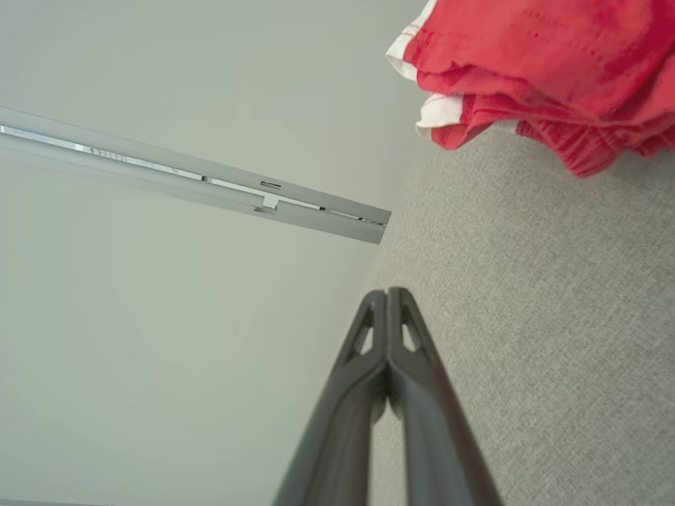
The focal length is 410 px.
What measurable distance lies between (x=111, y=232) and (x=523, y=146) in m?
0.754

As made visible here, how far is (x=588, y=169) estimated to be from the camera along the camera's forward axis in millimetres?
133

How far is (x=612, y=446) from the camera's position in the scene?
0.132 metres

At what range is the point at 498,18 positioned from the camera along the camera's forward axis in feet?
0.429

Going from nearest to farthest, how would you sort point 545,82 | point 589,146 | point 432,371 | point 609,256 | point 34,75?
point 432,371, point 545,82, point 589,146, point 609,256, point 34,75

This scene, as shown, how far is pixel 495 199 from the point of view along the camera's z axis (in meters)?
0.230

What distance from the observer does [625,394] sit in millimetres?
132

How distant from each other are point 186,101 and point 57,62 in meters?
0.187

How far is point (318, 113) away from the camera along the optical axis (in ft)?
2.290

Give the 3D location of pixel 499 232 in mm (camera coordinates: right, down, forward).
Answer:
(90, -11, 219)

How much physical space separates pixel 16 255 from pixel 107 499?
0.775 metres

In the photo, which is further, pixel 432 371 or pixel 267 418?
pixel 267 418

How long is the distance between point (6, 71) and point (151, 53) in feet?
0.717

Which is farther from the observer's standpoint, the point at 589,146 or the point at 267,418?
the point at 267,418

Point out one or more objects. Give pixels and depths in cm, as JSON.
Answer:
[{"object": "layered hems", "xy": [473, 109], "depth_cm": 14.4}]

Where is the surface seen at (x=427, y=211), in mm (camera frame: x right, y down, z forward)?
(72, -33, 320)

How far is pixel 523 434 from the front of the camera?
0.561ft

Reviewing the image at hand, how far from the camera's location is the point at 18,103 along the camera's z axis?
0.660 meters
